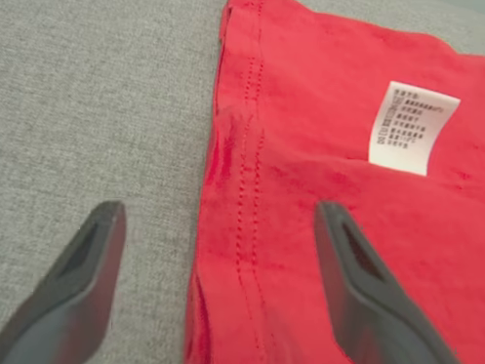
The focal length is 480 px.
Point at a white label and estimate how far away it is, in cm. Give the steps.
Position in the image: (415, 111)
Endpoints: (376, 115), (435, 139)
Size in the image = √((435 − 376)² + (139 − 115)²) = 64 px
Real size ≈ 2.5 cm
Depth = focal length × real size ÷ size in the image = 480 × 2.5 ÷ 64 = 18.8 cm
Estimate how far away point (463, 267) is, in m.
0.155
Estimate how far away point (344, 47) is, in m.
0.245
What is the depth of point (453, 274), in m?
0.153
